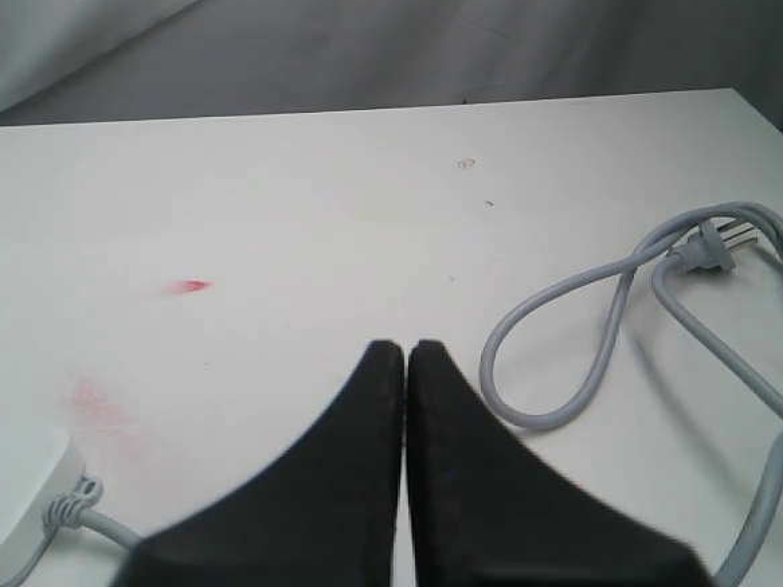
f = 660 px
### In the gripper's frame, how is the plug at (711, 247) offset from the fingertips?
You'd move 190 mm right, 74 mm down and 269 mm forward.

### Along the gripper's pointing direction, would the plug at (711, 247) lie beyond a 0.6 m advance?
nope

